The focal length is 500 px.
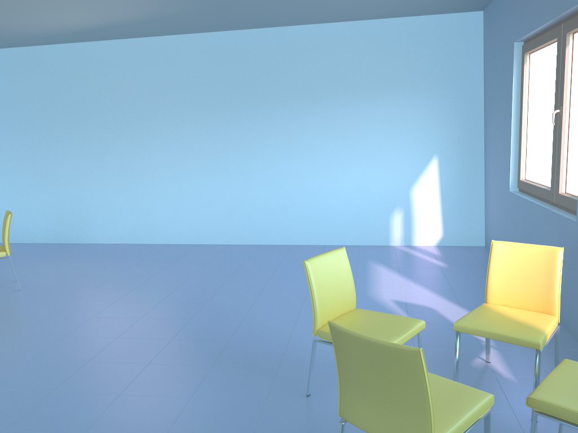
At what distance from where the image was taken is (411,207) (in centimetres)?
555

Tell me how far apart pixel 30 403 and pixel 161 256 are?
10.1ft

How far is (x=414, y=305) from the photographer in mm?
3732

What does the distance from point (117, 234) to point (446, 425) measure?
217 inches

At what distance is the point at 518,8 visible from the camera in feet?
13.4

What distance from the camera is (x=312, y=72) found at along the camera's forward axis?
5665 mm

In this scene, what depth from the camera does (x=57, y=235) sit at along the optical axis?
6561mm

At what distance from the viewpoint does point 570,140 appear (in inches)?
131

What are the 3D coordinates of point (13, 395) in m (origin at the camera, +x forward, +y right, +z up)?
(2.65, -1.46, -0.95)

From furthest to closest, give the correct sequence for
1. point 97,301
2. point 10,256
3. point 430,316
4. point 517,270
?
point 10,256, point 97,301, point 430,316, point 517,270

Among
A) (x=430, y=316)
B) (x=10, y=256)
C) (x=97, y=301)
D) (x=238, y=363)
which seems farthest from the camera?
(x=10, y=256)

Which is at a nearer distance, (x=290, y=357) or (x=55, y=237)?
(x=290, y=357)

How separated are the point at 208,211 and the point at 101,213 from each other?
1442 millimetres

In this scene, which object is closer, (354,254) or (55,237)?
(354,254)

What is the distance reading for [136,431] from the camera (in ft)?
7.49

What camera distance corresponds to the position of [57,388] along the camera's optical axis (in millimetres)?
2710

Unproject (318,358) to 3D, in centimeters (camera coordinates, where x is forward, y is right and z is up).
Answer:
(293, 17, -83)

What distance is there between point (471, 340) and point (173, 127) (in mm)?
4220

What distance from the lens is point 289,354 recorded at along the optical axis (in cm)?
300

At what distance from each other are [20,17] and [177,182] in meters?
2.31

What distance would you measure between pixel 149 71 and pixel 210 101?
2.75ft

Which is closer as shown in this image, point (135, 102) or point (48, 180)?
point (135, 102)

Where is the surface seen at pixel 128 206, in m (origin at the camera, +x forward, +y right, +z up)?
(6.26, -2.00, 0.12)
